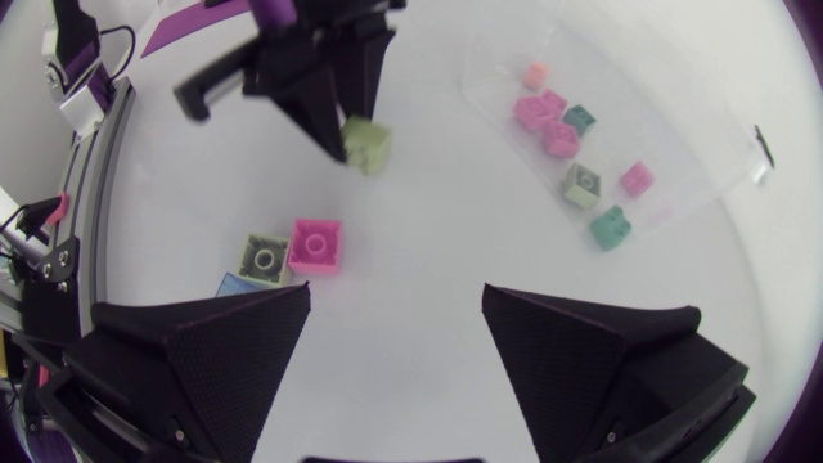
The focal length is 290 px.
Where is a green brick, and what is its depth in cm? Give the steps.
Pixel: (367, 136)
Edge pixels: (355, 166), (374, 123)
Span in the image = sqrt((374 - 355)^2 + (166 - 123)^2) = 47 px
Physical span ≈ 3.1 cm
Distance from the camera = focal length * physical span / span in the image = 290 * 3.1 / 47 = 19.1 cm
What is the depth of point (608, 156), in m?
0.180
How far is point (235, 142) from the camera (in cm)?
24.0
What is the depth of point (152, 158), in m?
0.224
